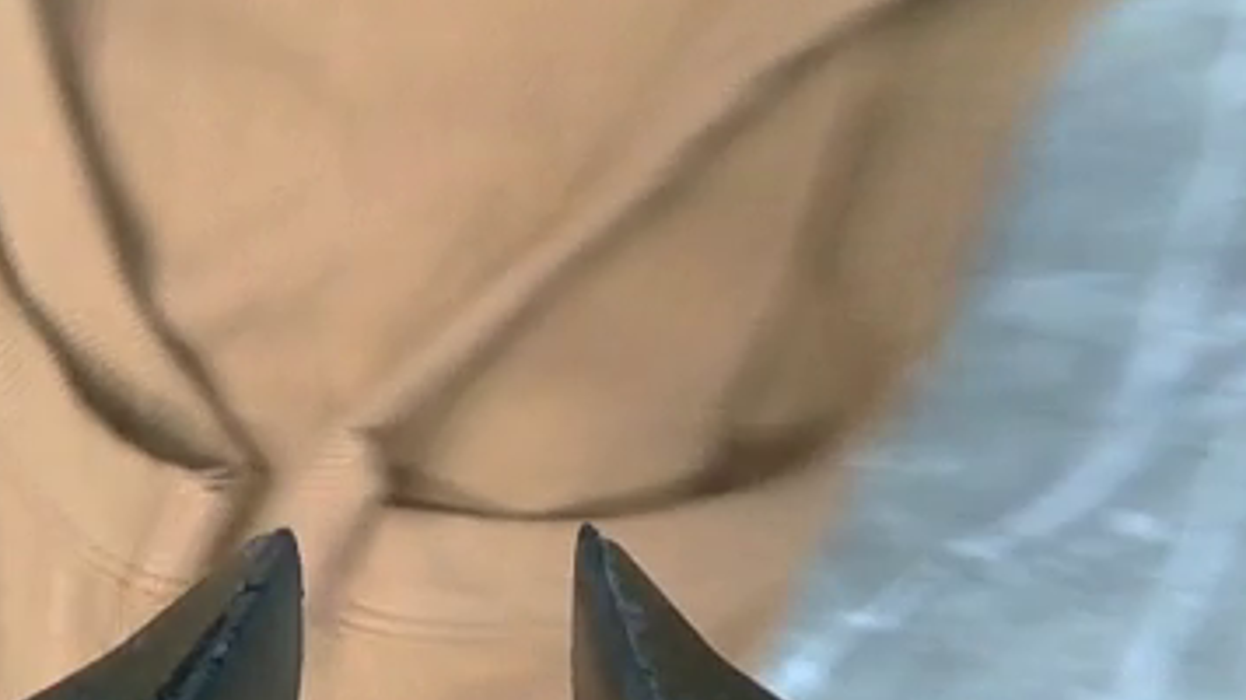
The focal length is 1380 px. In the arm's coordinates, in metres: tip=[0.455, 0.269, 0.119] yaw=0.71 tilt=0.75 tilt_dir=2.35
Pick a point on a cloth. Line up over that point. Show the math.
Cloth: pixel (425, 50)
Spot straight below the gripper: (493, 435)
Gap right in the picture ~ -0.012 m
Gap up in the picture ~ 0.069 m
Picture right, in the arm's axes = (cos(yaw), sin(yaw)) = (cos(0.71), sin(0.71)) = (0.758, 0.652)
Picture up, in the arm's axes = (-sin(yaw), cos(yaw)) = (-0.652, 0.758)
Move = gap right * picture right + gap up * picture up = -0.012 * (0.758, 0.652) + 0.069 * (-0.652, 0.758) = (-0.054, 0.044) m
Target = tip + move = (0.455, 0.269) + (-0.054, 0.044) = (0.401, 0.313) m
Distance to move = sqrt((-0.054)**2 + 0.044**2) = 0.070 m
Lined up already (within 0.02 m)? 0.070 >= 0.02, so no
